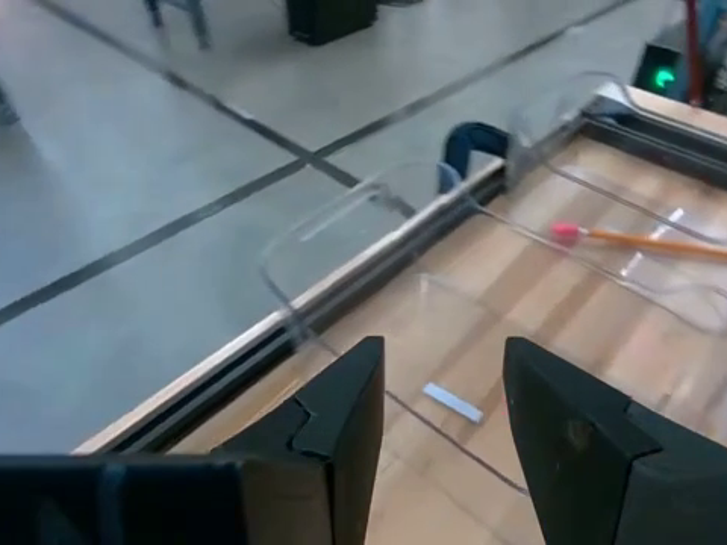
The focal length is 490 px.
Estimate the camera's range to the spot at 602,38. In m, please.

3.25

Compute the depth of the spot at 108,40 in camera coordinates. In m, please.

3.34

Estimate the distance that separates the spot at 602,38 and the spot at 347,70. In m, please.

1.82

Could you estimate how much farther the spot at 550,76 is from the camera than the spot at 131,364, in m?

1.32

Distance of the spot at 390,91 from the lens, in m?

2.72

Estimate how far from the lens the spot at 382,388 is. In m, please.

0.10

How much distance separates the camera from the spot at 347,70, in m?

2.94

